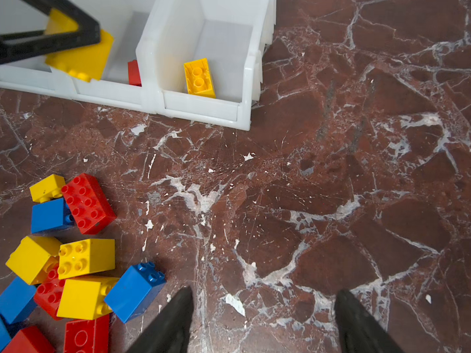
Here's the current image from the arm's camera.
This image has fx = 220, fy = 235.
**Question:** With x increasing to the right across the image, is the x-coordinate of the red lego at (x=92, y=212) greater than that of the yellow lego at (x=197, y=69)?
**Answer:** No.

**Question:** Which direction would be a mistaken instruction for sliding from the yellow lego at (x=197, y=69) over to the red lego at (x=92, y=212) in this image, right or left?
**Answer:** Right.

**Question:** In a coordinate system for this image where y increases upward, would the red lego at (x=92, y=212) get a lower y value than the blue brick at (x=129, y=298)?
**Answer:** No.

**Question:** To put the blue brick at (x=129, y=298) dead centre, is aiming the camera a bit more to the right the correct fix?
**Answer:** No.

